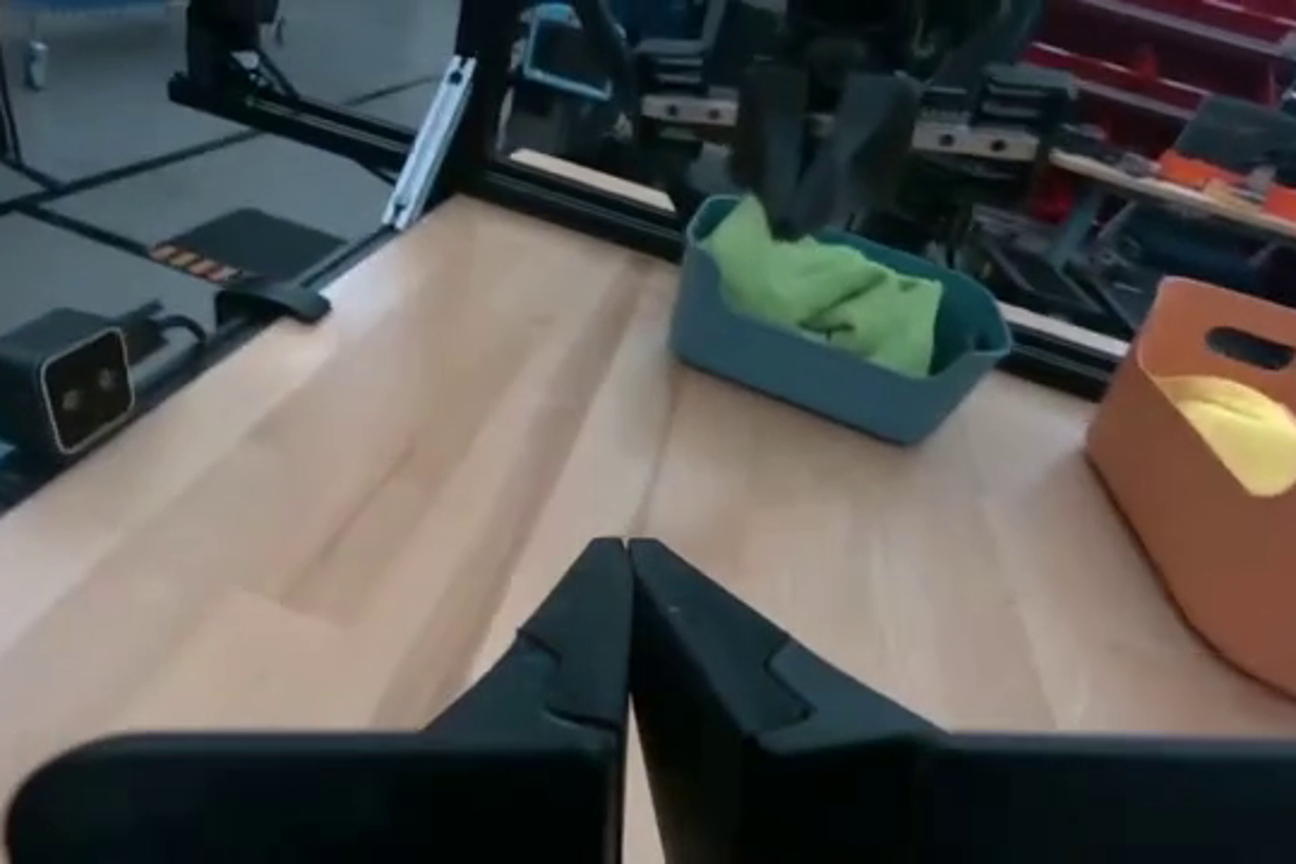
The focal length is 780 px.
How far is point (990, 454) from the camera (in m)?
0.502
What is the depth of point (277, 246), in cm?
214.5
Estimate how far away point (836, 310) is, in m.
0.460
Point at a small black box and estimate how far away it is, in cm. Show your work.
Position in the image: (80, 375)
Endpoints: (30, 321), (93, 448)
Size in the image = sqrt((93 - 30)**2 + (448 - 321)**2) = 142 px
Real size ~ 5.4 cm
Depth = focal length * real size / size in the image = 780 * 5.4 / 142 = 29.7 cm
